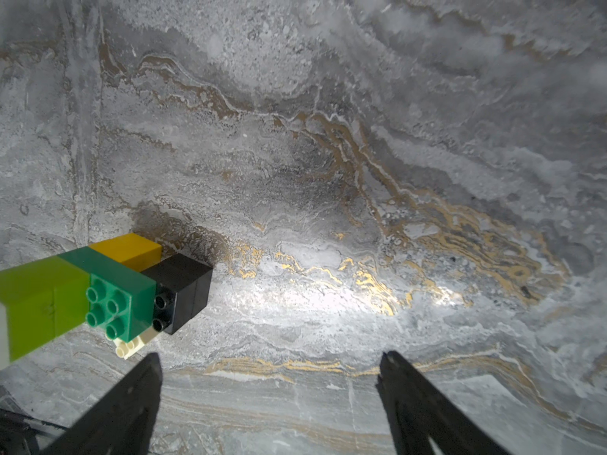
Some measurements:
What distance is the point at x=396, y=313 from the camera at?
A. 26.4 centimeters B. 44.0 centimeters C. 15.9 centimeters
C
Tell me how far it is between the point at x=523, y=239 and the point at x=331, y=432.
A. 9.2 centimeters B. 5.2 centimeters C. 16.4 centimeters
C
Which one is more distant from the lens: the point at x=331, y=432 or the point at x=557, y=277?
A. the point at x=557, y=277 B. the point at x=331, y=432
B
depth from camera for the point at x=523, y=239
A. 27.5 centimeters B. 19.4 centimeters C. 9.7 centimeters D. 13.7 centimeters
D
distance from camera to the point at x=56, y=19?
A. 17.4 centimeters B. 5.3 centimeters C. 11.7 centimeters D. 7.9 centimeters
A
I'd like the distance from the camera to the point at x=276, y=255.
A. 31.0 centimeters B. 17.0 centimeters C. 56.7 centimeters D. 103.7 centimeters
B
